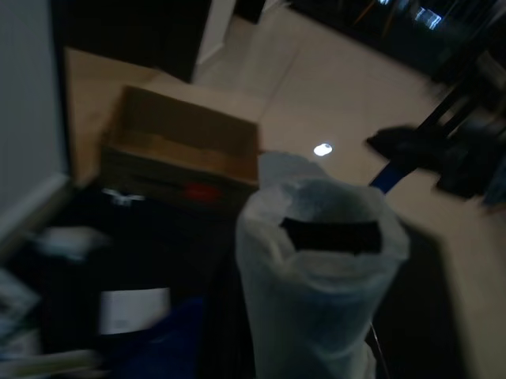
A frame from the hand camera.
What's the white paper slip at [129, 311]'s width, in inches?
I'd say 3.4 inches.
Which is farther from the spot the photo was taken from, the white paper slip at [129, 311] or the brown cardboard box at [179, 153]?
I think the brown cardboard box.
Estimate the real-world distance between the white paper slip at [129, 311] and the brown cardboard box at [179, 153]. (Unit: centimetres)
Straight line: 56.2 centimetres.
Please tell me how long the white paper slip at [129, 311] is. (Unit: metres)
I'd say 0.143 metres.
